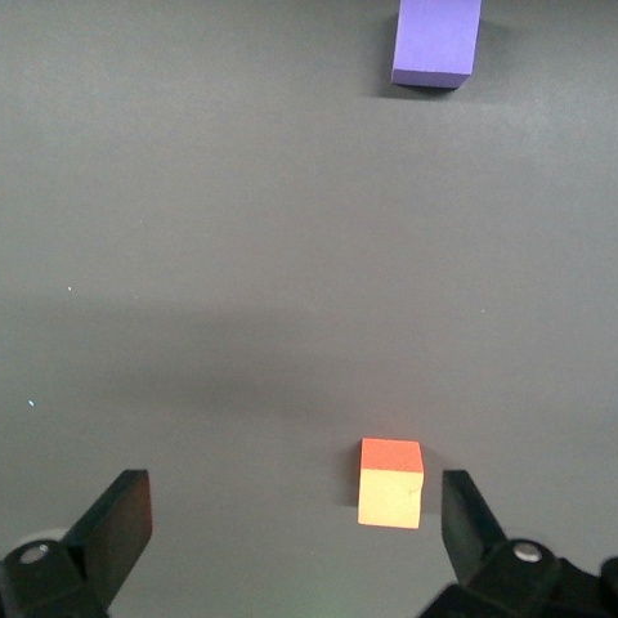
Question: Kindly provide the distance between the purple block located at x=434, y=43 and the orange block located at x=392, y=483. Report lengths in mm. Answer in a sentence.
Answer: The distance of the purple block located at x=434, y=43 from the orange block located at x=392, y=483 is about 379 mm.

Question: For my lab report, what is the width of the orange block located at x=392, y=483, in mm? Answer in a sentence.
Answer: The real width of the orange block located at x=392, y=483 is roughly 59 mm.

Question: wondering how long the orange block located at x=392, y=483 is
Report lengths in mm. Answer in a sentence.
Answer: Taking its longest dimension, the orange block located at x=392, y=483 measures about 85 mm.

